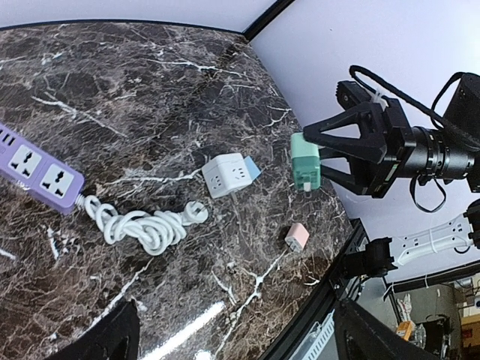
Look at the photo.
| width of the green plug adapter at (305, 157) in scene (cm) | 2.5 |
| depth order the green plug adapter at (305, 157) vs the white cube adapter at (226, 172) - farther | white cube adapter |
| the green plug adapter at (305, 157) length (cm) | 5.2 |
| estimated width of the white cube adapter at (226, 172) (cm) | 7.1 |
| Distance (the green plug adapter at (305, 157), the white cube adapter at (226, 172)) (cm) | 18.5 |
